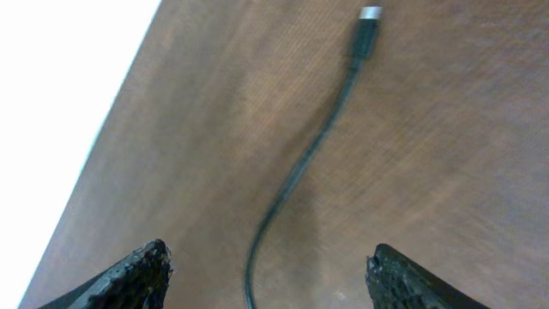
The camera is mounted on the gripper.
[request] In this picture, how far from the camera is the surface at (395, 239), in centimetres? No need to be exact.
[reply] 15 cm, roughly.
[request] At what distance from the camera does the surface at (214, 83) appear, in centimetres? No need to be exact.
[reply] The surface at (214, 83) sits about 21 cm away.
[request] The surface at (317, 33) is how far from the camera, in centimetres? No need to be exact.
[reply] That's 17 cm.
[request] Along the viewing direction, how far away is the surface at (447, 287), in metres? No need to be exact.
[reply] It's 0.06 m away.
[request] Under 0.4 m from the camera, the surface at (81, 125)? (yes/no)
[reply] yes
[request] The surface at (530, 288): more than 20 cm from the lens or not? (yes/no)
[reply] no
